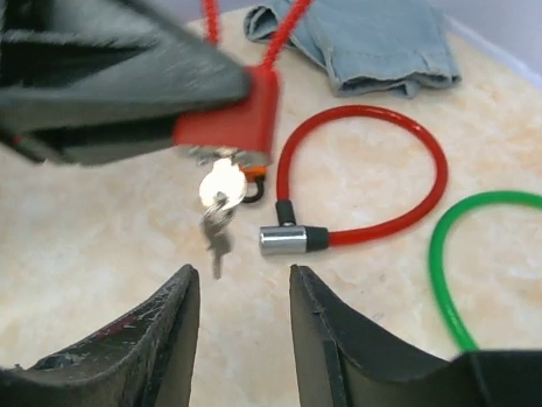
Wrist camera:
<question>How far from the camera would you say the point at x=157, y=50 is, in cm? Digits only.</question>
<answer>15.1</answer>
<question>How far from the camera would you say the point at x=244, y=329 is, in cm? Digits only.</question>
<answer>36.4</answer>
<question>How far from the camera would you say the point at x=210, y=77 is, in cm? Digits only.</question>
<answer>14.7</answer>
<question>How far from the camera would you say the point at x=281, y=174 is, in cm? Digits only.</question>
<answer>45.5</answer>
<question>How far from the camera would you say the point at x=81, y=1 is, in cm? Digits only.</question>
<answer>15.7</answer>
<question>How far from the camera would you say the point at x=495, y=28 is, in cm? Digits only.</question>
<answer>63.4</answer>
